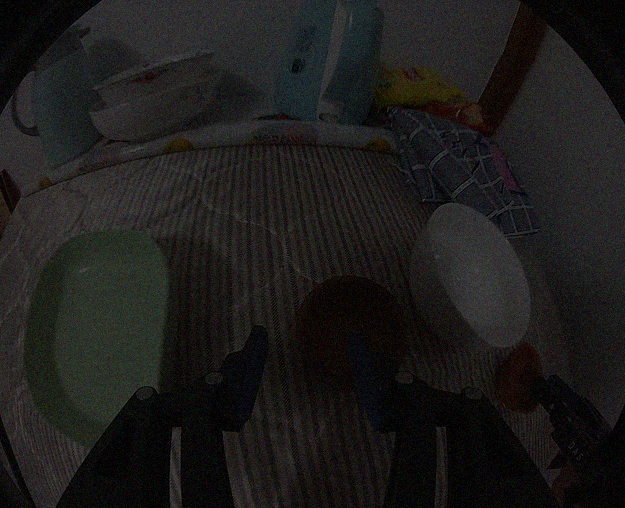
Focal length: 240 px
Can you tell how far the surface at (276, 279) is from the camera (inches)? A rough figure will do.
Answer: 7 inches.
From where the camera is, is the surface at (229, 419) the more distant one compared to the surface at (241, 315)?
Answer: No.
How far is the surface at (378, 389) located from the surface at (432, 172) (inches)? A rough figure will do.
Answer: 10 inches.
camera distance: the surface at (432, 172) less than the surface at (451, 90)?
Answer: Yes.
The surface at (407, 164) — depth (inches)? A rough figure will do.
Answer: 10 inches.
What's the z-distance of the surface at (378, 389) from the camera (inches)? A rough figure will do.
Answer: 3 inches.
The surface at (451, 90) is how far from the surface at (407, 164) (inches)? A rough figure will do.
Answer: 8 inches.
